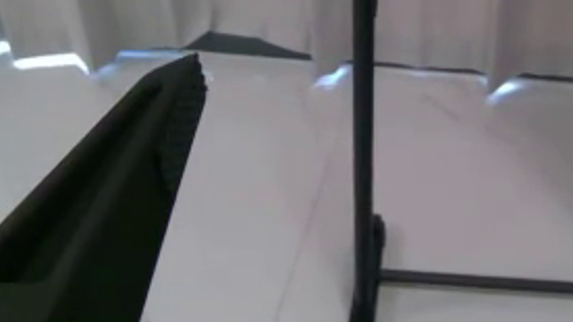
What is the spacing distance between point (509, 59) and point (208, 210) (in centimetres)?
77.1

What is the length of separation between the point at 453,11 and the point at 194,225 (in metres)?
0.754

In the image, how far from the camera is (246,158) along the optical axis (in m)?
1.325

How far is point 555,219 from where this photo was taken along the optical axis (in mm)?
1147

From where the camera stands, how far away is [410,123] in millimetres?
1411

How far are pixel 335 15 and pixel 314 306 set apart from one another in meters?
0.727

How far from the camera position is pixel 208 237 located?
115.7 centimetres

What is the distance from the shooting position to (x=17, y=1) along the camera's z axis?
1.632m

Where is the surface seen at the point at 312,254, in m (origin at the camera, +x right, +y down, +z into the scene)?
(0.049, 0.150, 1.115)

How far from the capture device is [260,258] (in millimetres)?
1113

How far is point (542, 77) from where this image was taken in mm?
1529

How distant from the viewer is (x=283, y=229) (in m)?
1.164

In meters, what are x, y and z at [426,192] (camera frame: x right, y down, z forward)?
(0.263, 0.059, 1.234)

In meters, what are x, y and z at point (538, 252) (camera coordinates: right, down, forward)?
(0.423, 0.156, 1.089)

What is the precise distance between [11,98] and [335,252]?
0.838m

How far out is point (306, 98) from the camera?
1.482 meters

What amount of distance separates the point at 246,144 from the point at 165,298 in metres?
0.399

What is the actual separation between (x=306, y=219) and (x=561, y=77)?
2.508 feet
